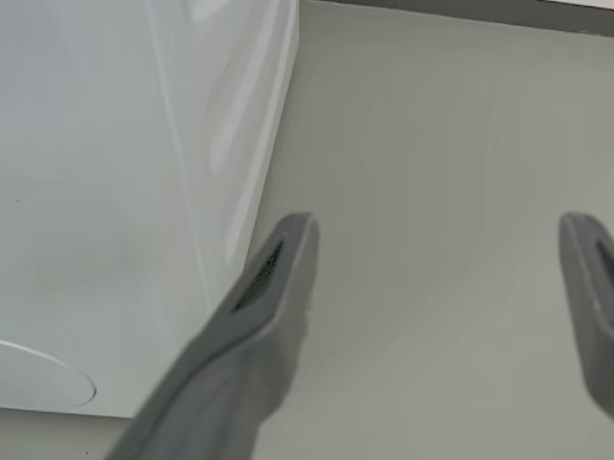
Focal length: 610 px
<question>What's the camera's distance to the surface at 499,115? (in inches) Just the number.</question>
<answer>27</answer>
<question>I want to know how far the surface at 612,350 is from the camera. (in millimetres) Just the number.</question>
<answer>80</answer>
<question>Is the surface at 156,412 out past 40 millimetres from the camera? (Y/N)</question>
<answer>Y</answer>
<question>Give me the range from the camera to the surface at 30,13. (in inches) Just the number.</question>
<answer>8</answer>
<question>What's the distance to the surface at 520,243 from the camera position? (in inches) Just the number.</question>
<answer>22</answer>
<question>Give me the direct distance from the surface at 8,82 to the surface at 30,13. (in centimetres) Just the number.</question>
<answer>3</answer>
